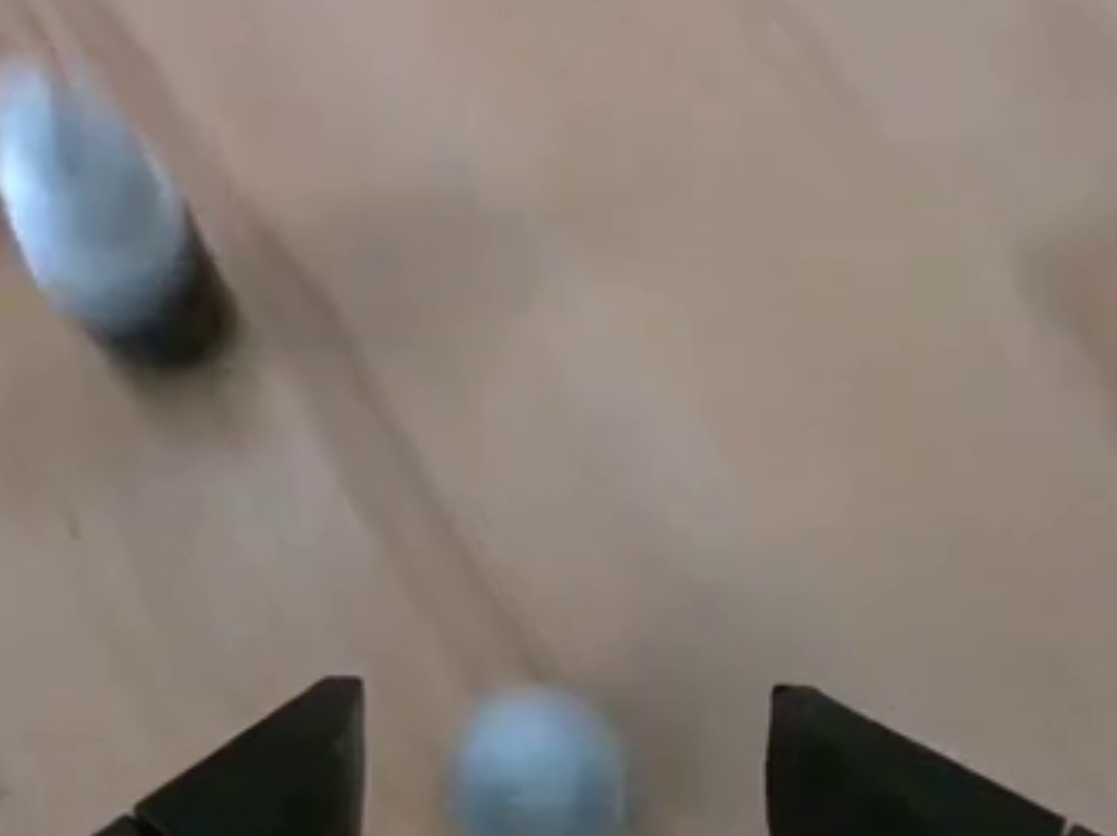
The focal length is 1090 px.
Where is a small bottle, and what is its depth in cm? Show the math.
Pixel: (95, 209)
Endpoints: (22, 253), (168, 179)
Span in pixels = sqrt((168 - 22)**2 + (253 - 179)**2) = 164 px
Physical span ~ 1.7 cm
Distance from the camera = focal length * physical span / span in pixels = 1090 * 1.7 / 164 = 11.3 cm
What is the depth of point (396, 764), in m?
0.14
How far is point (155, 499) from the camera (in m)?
0.14
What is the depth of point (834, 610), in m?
0.14
